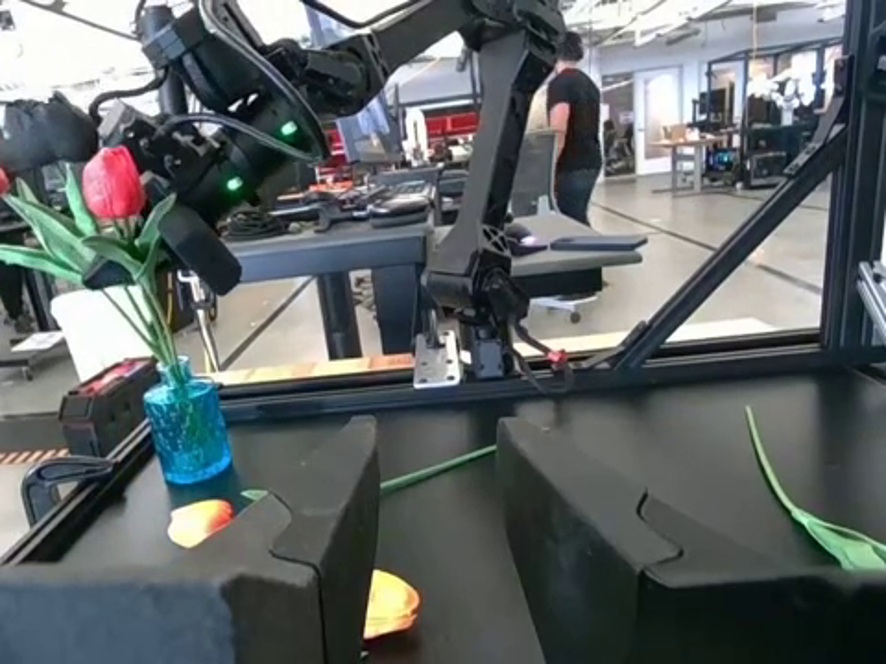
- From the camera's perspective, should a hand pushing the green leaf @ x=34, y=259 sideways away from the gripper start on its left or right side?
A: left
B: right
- B
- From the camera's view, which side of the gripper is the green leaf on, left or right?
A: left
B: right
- A
